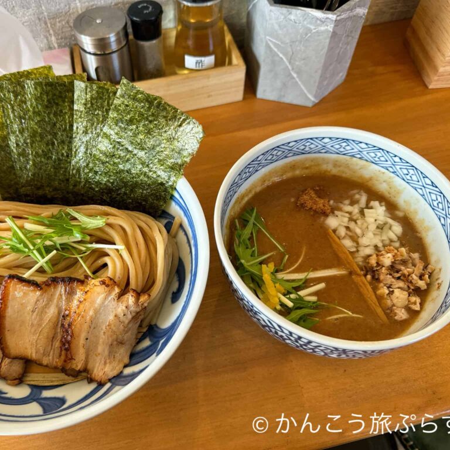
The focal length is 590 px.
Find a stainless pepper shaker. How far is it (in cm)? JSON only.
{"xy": [104, 44], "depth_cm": 51.5}
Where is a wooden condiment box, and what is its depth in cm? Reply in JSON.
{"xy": [194, 81], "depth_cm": 54.9}
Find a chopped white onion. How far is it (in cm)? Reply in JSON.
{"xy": [364, 225], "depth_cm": 47.4}
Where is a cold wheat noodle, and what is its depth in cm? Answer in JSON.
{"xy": [116, 264], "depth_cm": 45.0}
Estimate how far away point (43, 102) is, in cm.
45.1
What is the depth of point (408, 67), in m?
0.61
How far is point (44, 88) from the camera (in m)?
0.45
